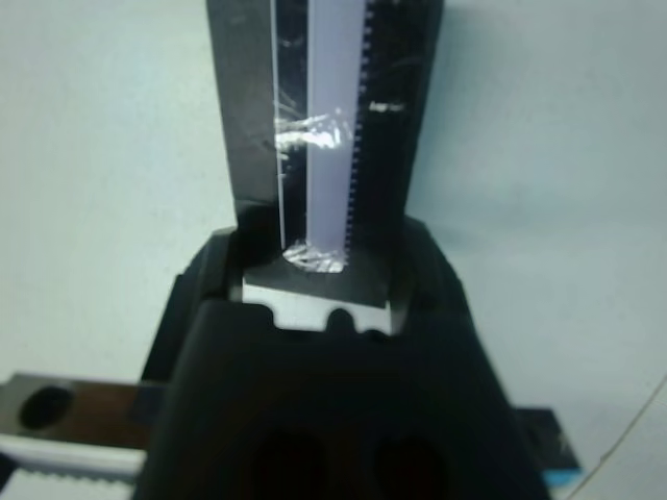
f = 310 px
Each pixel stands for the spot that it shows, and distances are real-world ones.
Going straight from the point at (144, 81) to the point at (82, 143) covers 42 millimeters.
Of the point at (144, 81) and the point at (357, 65), the one in front from the camera's view is the point at (357, 65).
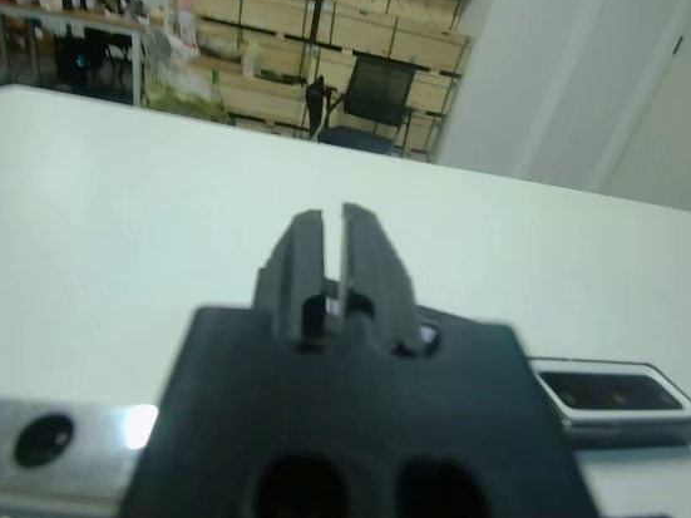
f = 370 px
Going straight from the point at (452, 65) to the point at (608, 354) covers 2667 millimeters.
Of the point at (557, 59) and the point at (177, 291), the one in front from the camera's view is the point at (177, 291).
